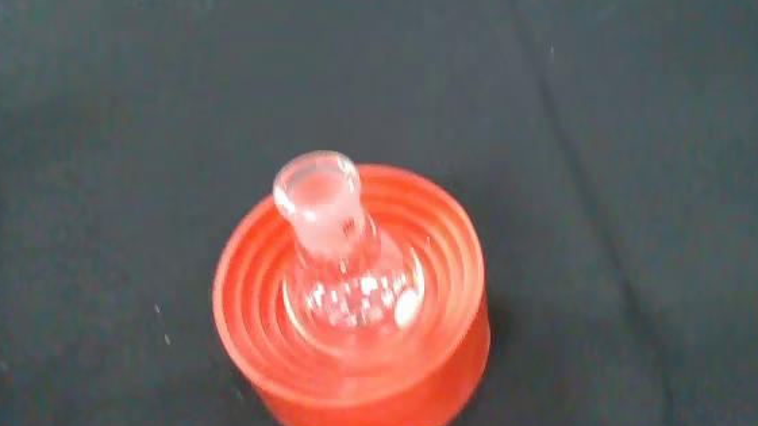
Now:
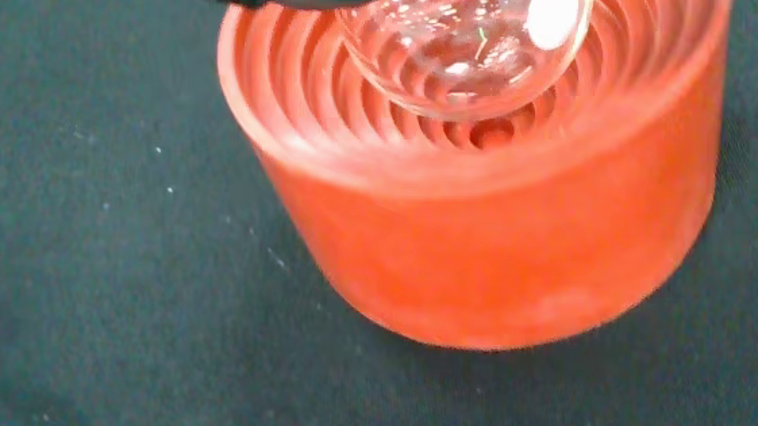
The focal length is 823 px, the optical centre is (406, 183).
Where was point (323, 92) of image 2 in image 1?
[271, 312]
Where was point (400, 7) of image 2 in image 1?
[315, 284]
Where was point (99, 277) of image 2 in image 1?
[125, 399]
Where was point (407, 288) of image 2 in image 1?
out of view
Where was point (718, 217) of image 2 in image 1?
[486, 378]
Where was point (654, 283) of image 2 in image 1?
[447, 419]
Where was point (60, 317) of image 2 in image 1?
[102, 425]
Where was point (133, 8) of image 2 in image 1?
[134, 193]
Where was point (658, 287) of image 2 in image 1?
[450, 420]
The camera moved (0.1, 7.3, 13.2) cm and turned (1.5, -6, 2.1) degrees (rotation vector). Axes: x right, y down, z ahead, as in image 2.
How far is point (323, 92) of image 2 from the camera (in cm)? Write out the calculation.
Same point in image 1: (271, 312)
Lens distortion: small
With the camera's turn undone = (271, 312) rotated by (-1.5, 6, -2.1) degrees = (363, 336)
Shift in y = 336 - 92 = 244 px
Pixels from centre = 336 - 183 = 153 px
Depth = (focal length · move down - pixels from centre · move ahead) / shift = (823 · 7.3 - 153 · 13.2) / 244 = (6007.9 - 2019.6) / 244 = 3988.3 / 244 = 16.3 cm
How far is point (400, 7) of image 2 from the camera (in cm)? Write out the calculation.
Same point in image 1: (315, 284)
Lens distortion: small
With the camera's turn undone = (315, 284) rotated by (-1.5, 6, -2.1) degrees = (406, 307)
Shift in y = 307 - 7 = 300 px
Pixels from centre = 307 - 183 = 124 px
Depth = (focal length · move down - pixels from centre · move ahead) / shift = (823 · 7.3 - 124 · 13.2) / 300 = (6007.9 - 1636.8) / 300 = 4371.1 / 300 = 14.6 cm
